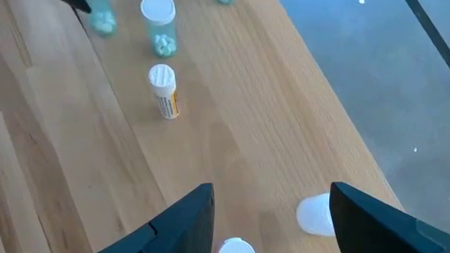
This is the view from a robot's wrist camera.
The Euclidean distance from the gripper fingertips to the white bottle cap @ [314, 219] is 14.7 centimetres.
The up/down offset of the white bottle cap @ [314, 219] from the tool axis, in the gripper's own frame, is 8.7 centimetres down.
